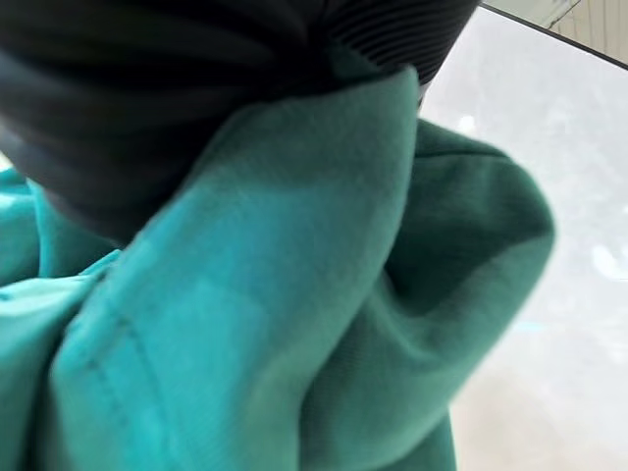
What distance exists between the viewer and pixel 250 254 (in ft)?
0.177

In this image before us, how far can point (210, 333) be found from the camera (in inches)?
2.19

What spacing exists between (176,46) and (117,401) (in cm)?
6.5

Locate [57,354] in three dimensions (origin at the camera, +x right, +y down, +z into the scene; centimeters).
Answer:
(-4.4, 1.9, 5.6)

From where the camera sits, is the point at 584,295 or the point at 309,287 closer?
the point at 309,287

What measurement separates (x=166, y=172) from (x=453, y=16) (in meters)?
0.065

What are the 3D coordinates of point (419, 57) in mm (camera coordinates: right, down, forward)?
(27, -43, 69)

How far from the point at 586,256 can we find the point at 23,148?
45.1 centimetres

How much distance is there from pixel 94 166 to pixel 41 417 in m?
0.053

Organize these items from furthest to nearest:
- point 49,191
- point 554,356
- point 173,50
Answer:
1. point 554,356
2. point 49,191
3. point 173,50

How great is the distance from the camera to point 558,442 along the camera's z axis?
0.287 metres

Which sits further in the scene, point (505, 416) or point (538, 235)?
point (505, 416)

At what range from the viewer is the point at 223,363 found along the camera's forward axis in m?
0.056

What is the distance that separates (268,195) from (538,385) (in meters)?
0.389

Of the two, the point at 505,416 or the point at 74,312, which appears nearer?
the point at 74,312

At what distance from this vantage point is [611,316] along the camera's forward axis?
0.971 feet

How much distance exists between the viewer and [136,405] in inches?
2.31

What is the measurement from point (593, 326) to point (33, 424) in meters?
0.422

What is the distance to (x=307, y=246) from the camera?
55 millimetres

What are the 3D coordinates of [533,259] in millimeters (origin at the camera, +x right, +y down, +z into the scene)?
(51, 2, 67)

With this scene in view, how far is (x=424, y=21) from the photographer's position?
0.061m

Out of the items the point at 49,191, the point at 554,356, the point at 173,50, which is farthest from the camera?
the point at 554,356

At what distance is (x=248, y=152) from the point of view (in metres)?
0.055
